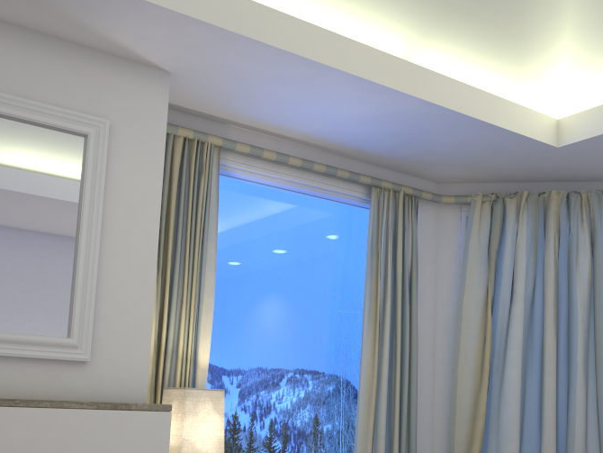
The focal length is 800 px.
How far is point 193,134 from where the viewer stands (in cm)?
380

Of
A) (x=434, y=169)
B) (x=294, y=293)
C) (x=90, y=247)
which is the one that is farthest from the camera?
(x=434, y=169)

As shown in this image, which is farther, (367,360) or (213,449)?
(367,360)

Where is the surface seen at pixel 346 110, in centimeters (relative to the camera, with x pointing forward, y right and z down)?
(372, 21, -53)

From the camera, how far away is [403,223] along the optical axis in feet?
14.7

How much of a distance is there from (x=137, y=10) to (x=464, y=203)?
2.35 meters

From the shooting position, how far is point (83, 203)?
310 centimetres

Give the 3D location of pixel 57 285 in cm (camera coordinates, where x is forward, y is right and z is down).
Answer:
(302, -90, 22)

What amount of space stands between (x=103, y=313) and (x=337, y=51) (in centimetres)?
139

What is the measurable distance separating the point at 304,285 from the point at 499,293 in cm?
114

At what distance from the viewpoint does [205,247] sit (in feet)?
12.3

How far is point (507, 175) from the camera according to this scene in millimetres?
4521

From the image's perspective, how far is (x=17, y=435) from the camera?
2.76 meters

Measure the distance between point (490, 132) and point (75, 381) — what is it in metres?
2.23

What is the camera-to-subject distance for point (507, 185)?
466cm

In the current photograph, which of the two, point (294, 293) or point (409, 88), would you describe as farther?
point (294, 293)

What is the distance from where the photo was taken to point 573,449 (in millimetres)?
4095

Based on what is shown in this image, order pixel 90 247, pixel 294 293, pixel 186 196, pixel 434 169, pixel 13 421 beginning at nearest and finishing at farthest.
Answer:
1. pixel 13 421
2. pixel 90 247
3. pixel 186 196
4. pixel 294 293
5. pixel 434 169

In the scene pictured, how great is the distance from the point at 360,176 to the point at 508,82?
0.91 m

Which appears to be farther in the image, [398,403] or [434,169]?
[434,169]

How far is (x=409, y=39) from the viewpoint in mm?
3596

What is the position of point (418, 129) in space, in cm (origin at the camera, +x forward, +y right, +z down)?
(390, 57, -47)

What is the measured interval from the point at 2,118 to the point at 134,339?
3.08ft
